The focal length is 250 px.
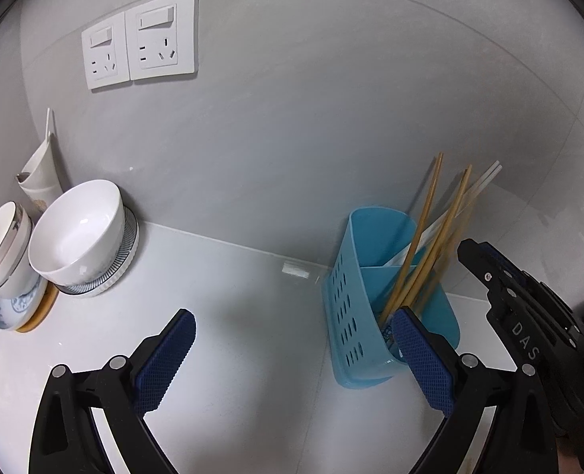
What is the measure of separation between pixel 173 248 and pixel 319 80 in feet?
0.97

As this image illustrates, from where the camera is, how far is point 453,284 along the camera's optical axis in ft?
1.07

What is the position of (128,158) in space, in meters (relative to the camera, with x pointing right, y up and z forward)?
(-0.221, 0.107, 0.260)

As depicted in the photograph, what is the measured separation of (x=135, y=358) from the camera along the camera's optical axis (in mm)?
63

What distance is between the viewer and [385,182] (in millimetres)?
229

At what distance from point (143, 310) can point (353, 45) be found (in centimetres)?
36.7

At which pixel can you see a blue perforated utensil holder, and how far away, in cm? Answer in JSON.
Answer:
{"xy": [359, 302], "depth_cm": 19.4}

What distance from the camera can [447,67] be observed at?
0.426 feet

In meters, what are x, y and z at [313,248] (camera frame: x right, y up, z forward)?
(0.029, -0.015, 0.324)

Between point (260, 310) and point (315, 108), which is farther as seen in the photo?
point (260, 310)

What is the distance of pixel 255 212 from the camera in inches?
11.64

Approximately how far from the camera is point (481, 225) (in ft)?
0.77

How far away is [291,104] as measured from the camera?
7.49 inches

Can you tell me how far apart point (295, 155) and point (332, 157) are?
0.118 feet

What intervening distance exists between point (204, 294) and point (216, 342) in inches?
2.60

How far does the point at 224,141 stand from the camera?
229mm

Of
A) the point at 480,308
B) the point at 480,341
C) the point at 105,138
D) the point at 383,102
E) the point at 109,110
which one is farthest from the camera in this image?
the point at 480,308

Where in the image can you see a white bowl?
(80, 231)

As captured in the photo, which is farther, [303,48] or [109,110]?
[109,110]
